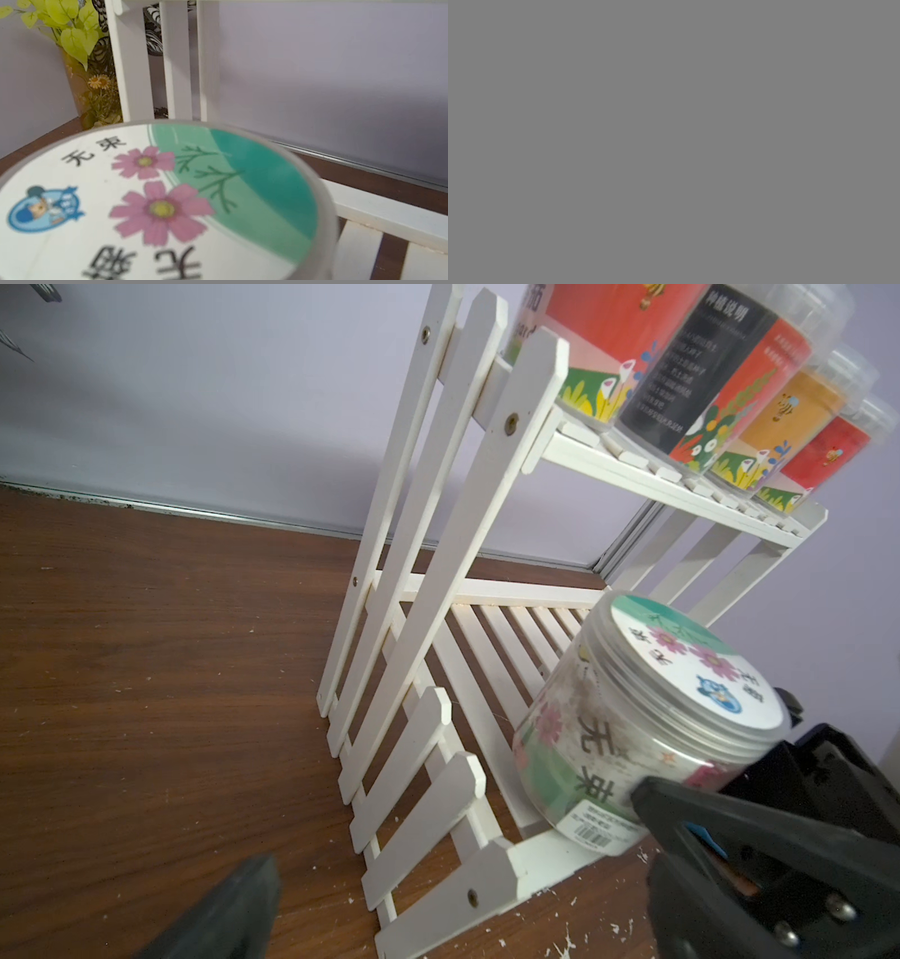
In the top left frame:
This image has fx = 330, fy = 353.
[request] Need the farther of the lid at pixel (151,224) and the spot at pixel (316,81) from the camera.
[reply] spot at pixel (316,81)
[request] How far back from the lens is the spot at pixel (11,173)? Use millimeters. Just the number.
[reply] 71
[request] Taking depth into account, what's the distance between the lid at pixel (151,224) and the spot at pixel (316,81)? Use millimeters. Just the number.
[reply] 522
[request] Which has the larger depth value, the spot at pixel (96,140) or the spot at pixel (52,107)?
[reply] spot at pixel (52,107)
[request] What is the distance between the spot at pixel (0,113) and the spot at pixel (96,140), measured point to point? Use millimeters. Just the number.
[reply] 604
